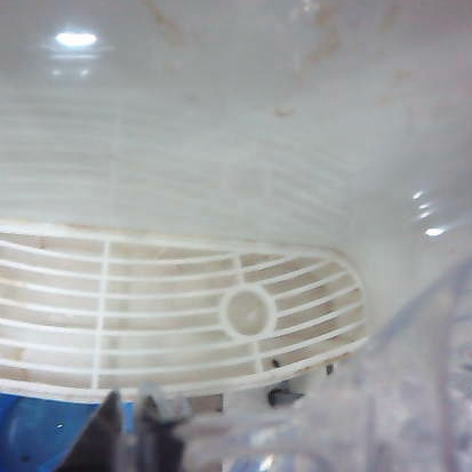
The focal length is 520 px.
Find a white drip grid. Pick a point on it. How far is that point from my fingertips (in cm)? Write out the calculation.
Where the fingertips would meet: pixel (123, 407), depth ≈ 9.5 cm
White drip grid: pixel (109, 302), depth ≈ 20.5 cm
Forward = object depth − fingertip depth = 20.5 − 9.5 = 11.0 cm
Right of the fingertips ≈ -1.6 cm
Down from the fingertips ≈ 0.3 cm
Straight-line distance = √(forward² + right² + down²) = √(11.0² + (-1.6)² + 0.3²) = 11.1 cm
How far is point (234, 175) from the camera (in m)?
0.150
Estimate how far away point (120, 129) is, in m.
0.126
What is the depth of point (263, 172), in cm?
14.7
